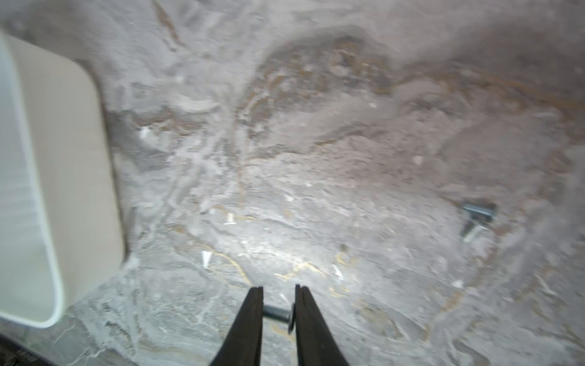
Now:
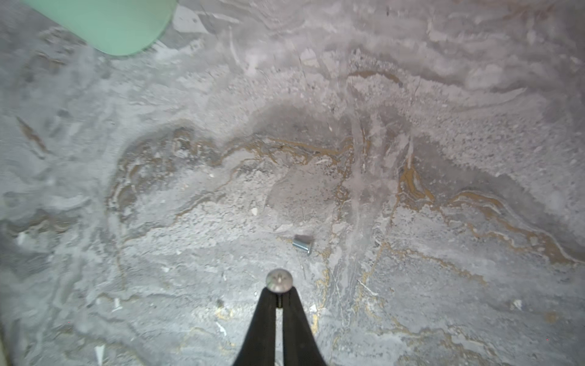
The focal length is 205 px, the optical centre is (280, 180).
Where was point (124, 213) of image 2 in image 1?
[255, 129]
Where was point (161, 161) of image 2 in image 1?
[312, 76]
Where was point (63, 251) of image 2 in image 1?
[184, 155]
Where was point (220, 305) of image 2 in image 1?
[343, 249]
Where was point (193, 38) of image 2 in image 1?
out of view
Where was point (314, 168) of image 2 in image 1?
[527, 122]
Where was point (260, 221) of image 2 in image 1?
[422, 173]
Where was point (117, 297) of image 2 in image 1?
[231, 213]
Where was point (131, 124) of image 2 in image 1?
[283, 23]
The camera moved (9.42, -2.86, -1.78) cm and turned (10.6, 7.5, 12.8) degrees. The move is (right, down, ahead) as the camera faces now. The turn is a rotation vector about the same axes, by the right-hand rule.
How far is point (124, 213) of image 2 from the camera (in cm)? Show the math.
Same point in image 1: (255, 129)
Lens distortion: small
With the camera's turn undone = (255, 129) rotated by (-10.6, -7.5, -12.8) degrees = (222, 177)
Disparity in x = 222 - 124 = 98 px
Pixels from centre = 222 - 280 = -58 px
Depth = (focal length × move right - pixels from centre × move ahead) / disparity = (205 × 9.42 - (-58) × (-1.78)) / 98 = (1931.1 - 103.24) / 98 = 1827.86 / 98 = 18.7 cm
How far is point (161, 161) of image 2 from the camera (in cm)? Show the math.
Same point in image 1: (312, 76)
Lens distortion: small, but non-square pixels can throw off triangulation
Depth ≈ 18.0 cm
